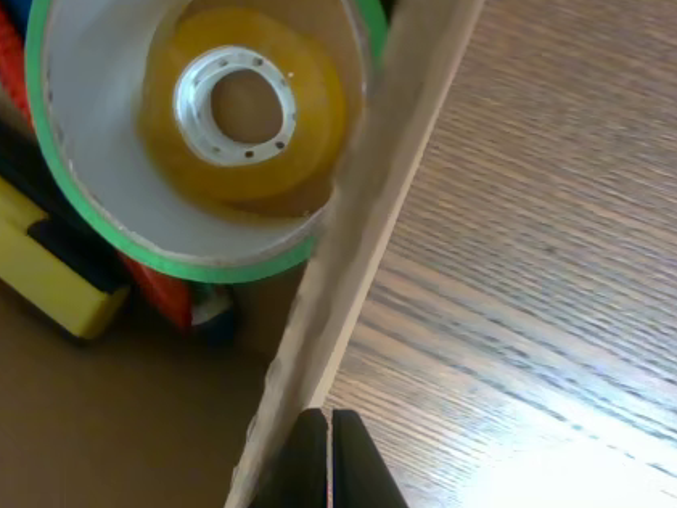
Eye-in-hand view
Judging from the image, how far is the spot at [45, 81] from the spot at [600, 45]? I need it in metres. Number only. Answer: 0.148
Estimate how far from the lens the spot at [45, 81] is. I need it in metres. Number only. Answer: 0.132
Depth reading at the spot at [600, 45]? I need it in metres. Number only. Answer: 0.141
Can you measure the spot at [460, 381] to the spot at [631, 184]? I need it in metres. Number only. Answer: 0.081
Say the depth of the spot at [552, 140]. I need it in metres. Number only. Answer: 0.150
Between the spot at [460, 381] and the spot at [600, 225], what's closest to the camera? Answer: spot at [600, 225]
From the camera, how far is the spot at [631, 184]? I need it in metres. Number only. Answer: 0.149
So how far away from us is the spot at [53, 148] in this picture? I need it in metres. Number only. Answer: 0.137
